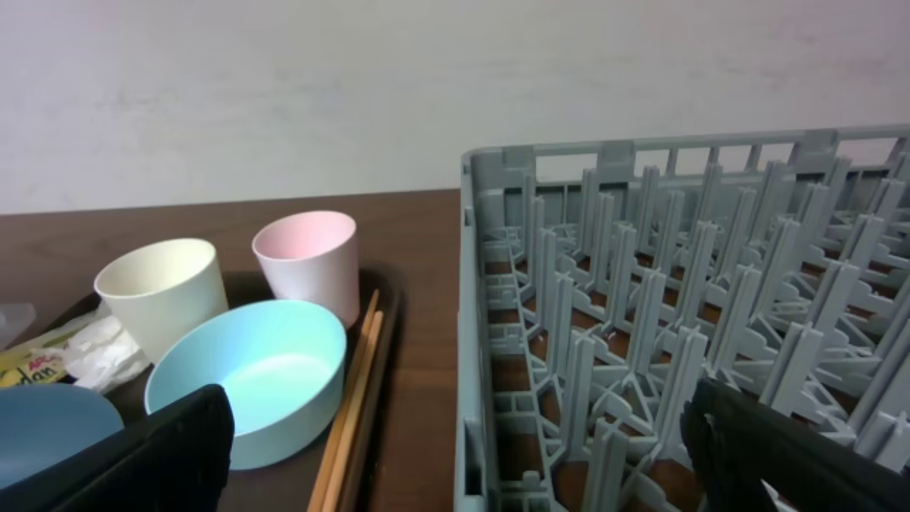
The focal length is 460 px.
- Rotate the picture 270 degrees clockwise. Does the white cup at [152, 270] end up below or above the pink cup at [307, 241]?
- Below
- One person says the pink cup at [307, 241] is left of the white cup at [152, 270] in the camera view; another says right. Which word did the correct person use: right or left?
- Right
